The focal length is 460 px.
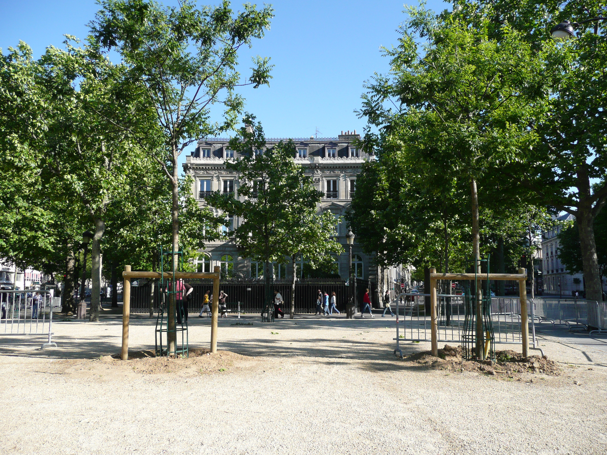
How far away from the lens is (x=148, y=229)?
85.1 feet

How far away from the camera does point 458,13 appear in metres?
14.1

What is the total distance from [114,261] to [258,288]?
46.7 feet

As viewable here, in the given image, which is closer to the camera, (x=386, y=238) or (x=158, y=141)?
(x=158, y=141)

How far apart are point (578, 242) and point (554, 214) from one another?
23950mm

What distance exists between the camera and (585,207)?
60.7 feet

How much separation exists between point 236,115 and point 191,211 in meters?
13.0

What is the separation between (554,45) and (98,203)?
19.6 metres

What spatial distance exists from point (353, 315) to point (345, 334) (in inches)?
444

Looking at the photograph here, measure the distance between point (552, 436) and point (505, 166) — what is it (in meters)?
11.9

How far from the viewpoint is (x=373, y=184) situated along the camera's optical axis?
31703mm

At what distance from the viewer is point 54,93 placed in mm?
13539

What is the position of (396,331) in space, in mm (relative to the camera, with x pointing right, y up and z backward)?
(2470, -2748, -12109)

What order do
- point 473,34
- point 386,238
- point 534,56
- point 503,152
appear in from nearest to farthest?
point 503,152 → point 473,34 → point 534,56 → point 386,238

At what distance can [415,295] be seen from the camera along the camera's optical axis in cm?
1173

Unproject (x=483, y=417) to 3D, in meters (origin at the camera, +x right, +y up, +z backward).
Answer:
(2.26, -2.39, -5.74)

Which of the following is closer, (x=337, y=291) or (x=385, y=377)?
(x=385, y=377)

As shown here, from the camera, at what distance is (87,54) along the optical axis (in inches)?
439

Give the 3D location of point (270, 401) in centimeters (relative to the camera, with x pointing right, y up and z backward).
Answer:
(-47, -247, -648)

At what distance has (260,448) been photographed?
4.62 m

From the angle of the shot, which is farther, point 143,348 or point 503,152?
point 143,348

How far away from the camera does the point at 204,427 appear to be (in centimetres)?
529

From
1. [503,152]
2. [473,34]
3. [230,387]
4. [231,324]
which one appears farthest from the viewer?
[231,324]
